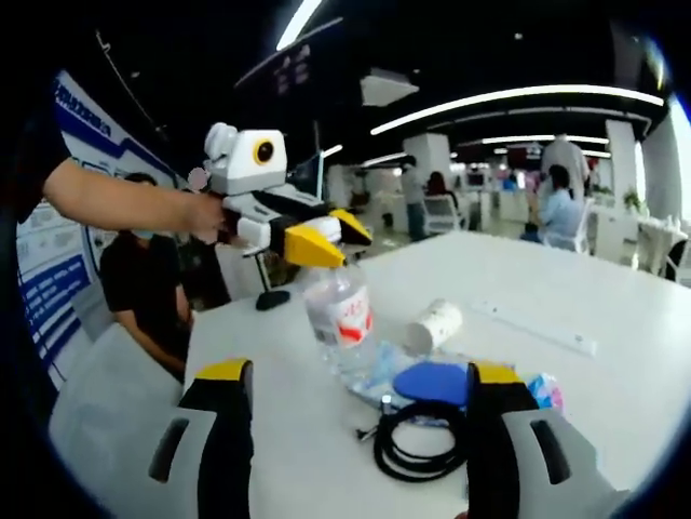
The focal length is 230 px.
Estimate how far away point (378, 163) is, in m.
5.257
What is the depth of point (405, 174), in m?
3.363
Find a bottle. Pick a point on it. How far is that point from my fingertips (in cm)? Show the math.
Where the fingertips would meet: at (375, 356), depth ≈ 12.8 cm
Bottle: at (335, 292), depth ≈ 18.8 cm
Forward = object depth - fingertip depth = 18.8 - 12.8 = 6.0 cm
Right of the fingertips ≈ -2.9 cm
Down from the fingertips ≈ -3.1 cm
Total distance = √(forward² + right² + down²) = √(6.0² + (-2.9)² + (-3.1)²) = 7.3 cm
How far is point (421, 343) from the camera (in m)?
0.308
